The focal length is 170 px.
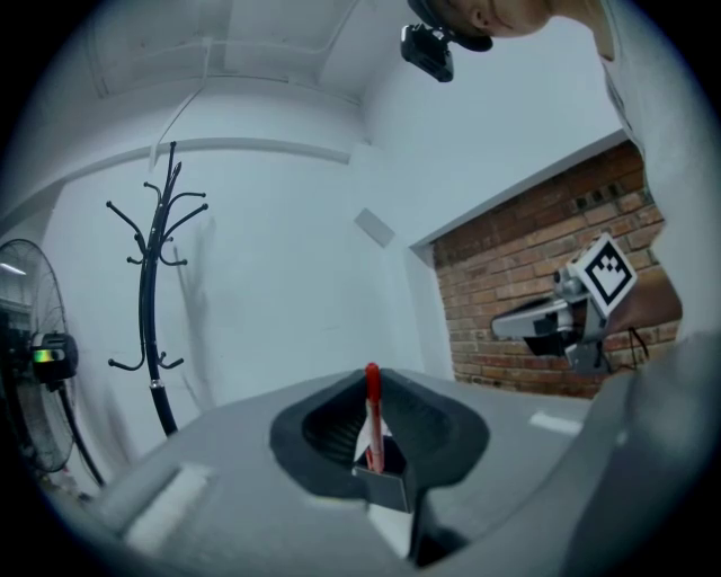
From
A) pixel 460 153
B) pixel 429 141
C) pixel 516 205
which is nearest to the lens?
pixel 516 205

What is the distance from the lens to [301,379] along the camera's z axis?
62.0 centimetres

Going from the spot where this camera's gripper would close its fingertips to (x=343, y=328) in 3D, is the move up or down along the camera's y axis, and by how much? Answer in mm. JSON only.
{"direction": "down", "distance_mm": 139}

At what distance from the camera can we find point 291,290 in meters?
0.684

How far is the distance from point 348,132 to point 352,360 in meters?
1.467

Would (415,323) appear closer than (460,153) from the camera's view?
No

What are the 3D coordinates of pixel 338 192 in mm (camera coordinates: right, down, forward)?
(-154, -543, 903)

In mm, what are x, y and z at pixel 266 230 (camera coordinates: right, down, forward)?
(-441, -249, 678)

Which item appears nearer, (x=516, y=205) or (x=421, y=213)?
(x=516, y=205)

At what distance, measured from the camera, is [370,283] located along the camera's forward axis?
87.2cm

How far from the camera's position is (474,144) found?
1.504ft

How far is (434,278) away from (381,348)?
1.508 ft

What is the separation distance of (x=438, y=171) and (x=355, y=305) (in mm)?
717

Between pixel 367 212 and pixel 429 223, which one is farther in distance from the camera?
pixel 367 212

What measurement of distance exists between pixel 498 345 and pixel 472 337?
12.8 cm

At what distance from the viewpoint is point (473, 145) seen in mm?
464

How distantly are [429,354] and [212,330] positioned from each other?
0.944 metres

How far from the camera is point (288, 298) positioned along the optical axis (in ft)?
2.211

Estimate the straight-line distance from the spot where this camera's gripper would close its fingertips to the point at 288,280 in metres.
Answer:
0.672

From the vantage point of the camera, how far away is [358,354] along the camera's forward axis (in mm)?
760

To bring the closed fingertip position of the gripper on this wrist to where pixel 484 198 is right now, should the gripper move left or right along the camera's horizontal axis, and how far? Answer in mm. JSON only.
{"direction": "right", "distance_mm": 410}

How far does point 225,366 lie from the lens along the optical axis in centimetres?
50.0

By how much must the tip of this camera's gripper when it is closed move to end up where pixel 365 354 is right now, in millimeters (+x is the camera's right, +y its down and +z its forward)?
(-6, 272, 666)

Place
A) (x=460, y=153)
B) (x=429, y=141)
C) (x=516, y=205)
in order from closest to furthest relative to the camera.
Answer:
1. (x=516, y=205)
2. (x=460, y=153)
3. (x=429, y=141)

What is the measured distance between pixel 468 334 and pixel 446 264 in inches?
14.15

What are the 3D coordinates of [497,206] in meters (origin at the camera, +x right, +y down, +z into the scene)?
(0.536, -0.323, 0.552)

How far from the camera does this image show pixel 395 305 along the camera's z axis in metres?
0.877
